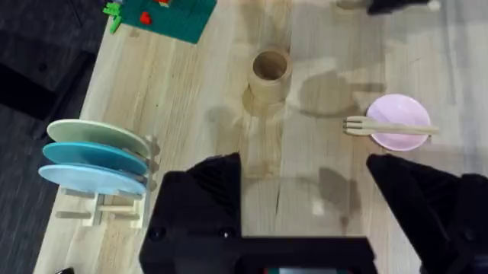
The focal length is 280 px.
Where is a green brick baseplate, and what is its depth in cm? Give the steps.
Pixel: (164, 16)
Edges: (122, 21), (207, 21)
Apparent size = 207 - 122 = 85 px
Physical size ≈ 14.7 cm
Distance = focal length · physical size / apparent size = 280 · 14.7 / 85 = 48.4 cm
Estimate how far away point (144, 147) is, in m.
0.346
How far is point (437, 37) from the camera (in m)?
0.404
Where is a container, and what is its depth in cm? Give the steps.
Pixel: (268, 72)
Edges: (270, 48), (270, 103)
Apparent size = 103 - 48 = 55 px
Physical size ≈ 7.5 cm
Distance = focal length · physical size / apparent size = 280 · 7.5 / 55 = 38.2 cm
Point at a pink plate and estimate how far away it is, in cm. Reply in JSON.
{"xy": [400, 114], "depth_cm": 37.3}
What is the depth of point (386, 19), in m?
0.421
